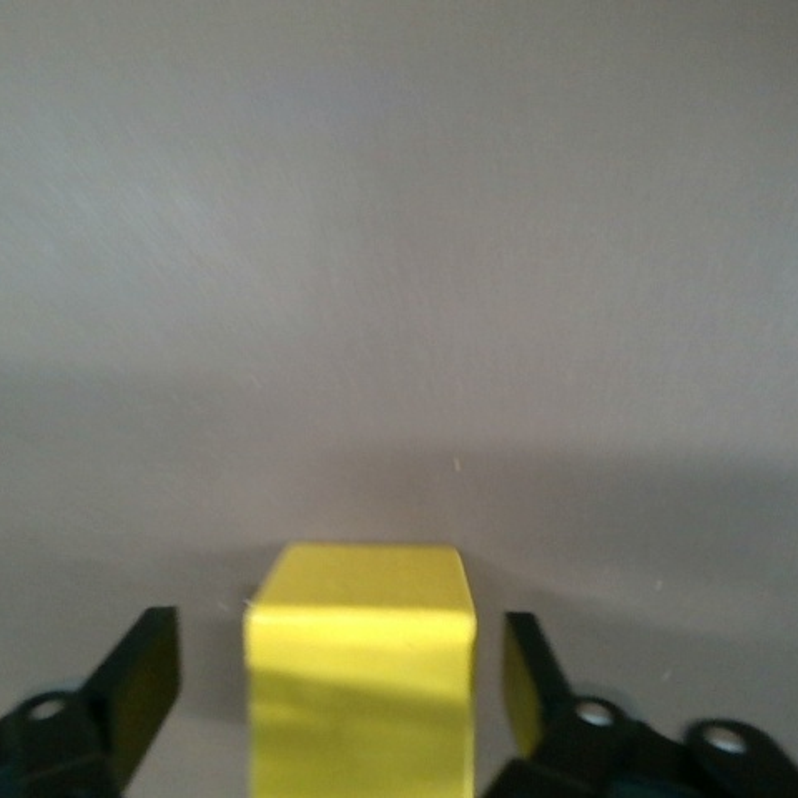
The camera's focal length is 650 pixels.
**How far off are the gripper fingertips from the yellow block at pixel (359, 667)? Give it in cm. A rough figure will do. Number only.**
3

